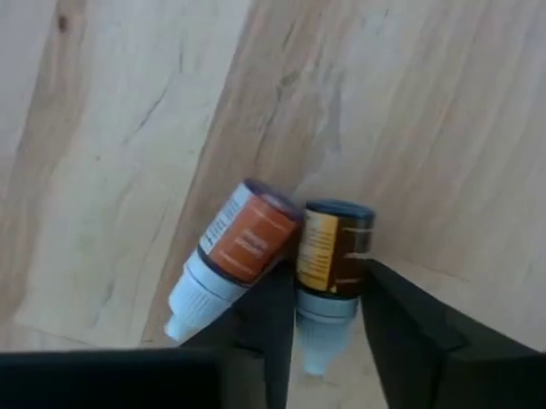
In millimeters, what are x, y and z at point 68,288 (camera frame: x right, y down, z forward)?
(-60, 25, 110)

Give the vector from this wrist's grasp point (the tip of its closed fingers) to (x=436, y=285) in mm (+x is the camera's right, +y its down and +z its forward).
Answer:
(35, 5, 2)

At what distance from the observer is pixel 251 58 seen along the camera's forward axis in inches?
3.95

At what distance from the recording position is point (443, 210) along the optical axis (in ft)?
0.351

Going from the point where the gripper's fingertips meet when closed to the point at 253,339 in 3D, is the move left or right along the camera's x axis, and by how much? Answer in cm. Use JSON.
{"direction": "left", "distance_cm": 1.9}

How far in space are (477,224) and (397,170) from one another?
30mm

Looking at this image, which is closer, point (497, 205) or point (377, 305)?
point (377, 305)

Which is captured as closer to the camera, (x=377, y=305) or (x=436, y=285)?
(x=377, y=305)

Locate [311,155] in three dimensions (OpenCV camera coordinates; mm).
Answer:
(11, -14, 104)

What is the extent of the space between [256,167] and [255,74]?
0.083ft

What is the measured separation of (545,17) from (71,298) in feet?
0.518

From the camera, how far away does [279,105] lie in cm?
10.2

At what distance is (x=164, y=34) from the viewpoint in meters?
0.099

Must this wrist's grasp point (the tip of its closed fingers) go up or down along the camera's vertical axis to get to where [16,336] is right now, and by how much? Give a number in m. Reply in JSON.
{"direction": "down", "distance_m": 0.019}

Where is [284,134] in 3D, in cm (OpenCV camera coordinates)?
(0.3, -2.0, 10.3)

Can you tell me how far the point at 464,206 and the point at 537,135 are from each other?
0.096ft

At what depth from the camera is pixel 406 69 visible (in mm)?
101

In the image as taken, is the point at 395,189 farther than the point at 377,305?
Yes

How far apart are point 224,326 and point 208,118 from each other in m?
0.059

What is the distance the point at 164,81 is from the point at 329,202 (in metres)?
0.056

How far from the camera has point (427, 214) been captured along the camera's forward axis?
4.22 inches

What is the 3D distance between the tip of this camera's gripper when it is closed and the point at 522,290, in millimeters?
64

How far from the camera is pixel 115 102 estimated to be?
10.2 cm

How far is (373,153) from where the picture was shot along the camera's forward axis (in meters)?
0.104

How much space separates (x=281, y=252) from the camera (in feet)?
0.328
